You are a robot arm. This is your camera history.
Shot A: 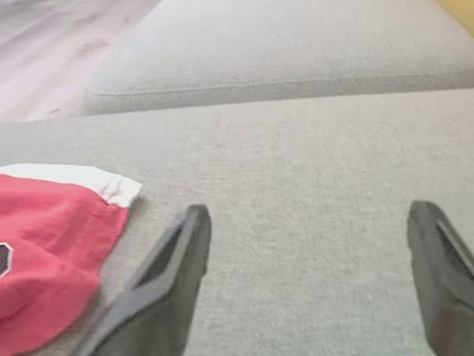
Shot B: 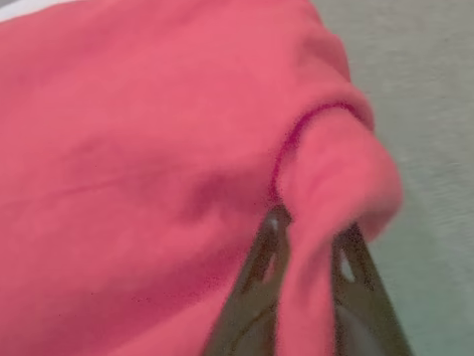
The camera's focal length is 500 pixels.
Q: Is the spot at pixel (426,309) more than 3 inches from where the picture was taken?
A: yes
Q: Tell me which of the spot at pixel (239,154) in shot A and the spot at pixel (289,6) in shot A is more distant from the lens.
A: spot at pixel (289,6) in shot A
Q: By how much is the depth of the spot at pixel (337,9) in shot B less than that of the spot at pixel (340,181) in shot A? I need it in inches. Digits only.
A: 3.4
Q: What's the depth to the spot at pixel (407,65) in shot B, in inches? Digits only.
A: 7.8
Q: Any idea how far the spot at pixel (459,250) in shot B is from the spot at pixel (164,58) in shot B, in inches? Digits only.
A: 4.6
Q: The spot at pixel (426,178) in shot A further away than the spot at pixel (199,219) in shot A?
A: yes
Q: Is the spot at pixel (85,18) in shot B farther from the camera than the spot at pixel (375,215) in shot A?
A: no
